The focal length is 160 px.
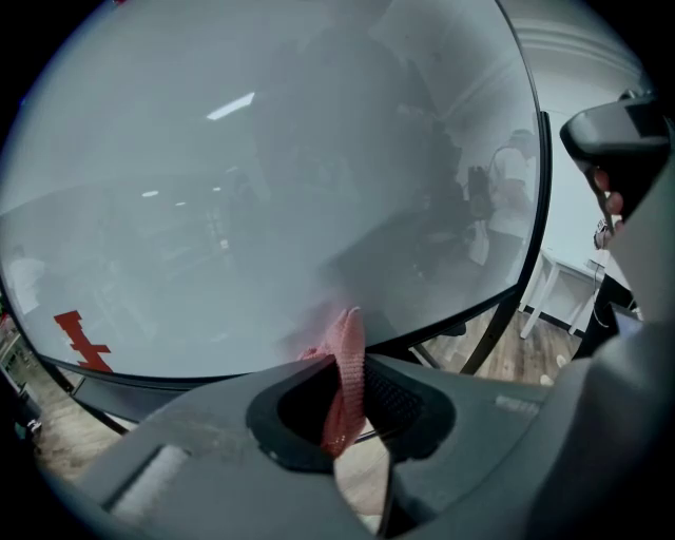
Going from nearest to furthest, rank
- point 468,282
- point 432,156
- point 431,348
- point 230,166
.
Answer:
point 230,166 → point 432,156 → point 468,282 → point 431,348

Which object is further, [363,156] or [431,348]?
[431,348]

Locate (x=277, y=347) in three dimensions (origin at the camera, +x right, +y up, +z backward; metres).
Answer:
(-0.045, -0.054, -0.106)

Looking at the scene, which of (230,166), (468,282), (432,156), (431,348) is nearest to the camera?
(230,166)

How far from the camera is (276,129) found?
0.066 m

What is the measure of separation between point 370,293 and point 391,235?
1.67 inches

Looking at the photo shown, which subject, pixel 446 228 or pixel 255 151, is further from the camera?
pixel 446 228

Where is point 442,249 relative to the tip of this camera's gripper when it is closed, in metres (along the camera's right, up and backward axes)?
(0.075, 0.072, -0.006)

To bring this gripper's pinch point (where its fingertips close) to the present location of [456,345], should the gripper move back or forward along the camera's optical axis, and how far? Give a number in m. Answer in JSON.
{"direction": "forward", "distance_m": 0.808}

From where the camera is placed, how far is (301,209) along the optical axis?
0.083 meters

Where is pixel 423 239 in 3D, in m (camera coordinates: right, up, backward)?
(0.062, 0.025, -0.110)

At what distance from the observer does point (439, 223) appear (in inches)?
4.29

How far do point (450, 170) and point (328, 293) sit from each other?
13.2 cm

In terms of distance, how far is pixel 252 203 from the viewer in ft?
0.246

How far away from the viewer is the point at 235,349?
0.100 meters

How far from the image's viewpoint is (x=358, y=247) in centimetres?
10.0

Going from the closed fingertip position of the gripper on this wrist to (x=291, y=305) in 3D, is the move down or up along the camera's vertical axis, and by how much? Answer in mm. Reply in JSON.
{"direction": "up", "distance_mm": 32}

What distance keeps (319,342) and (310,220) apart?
0.307ft

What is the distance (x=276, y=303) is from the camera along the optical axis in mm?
97

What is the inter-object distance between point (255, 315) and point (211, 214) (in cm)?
6.7

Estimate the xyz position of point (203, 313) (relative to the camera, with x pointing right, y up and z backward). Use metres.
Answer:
(-0.092, -0.028, -0.087)

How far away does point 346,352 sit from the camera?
0.099 metres

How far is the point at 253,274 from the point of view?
3.49 inches

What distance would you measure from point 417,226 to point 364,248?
0.043m

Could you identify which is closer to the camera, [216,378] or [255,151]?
[255,151]

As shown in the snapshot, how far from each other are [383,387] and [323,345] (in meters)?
0.058

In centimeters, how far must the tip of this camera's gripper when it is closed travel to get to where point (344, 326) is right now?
1.5
